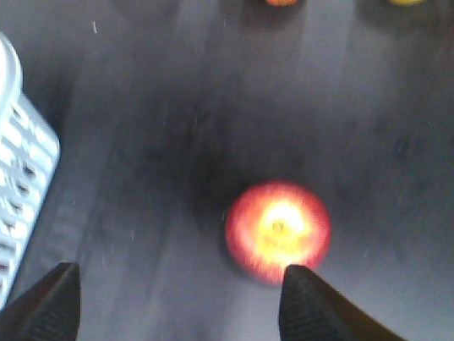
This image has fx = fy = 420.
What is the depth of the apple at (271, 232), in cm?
32.1
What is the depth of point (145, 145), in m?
0.420
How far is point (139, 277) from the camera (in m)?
0.381
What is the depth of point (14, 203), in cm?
34.6
